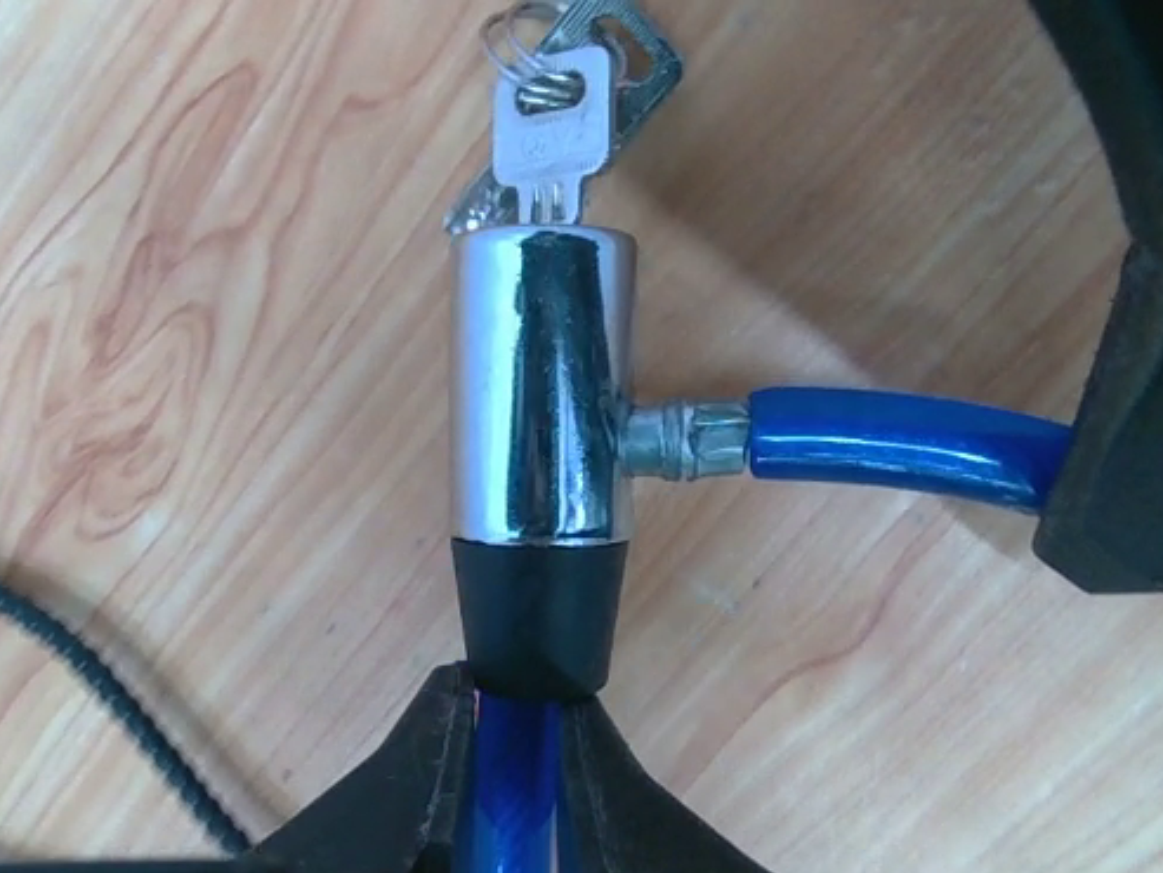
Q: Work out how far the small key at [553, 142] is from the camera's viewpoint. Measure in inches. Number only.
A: 5.1
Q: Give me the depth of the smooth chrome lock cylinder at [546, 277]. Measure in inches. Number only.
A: 4.8
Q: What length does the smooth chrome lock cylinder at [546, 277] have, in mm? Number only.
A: 38
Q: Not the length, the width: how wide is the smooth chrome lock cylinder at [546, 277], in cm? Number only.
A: 2.2
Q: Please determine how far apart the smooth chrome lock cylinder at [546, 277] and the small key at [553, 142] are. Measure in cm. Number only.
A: 2.2
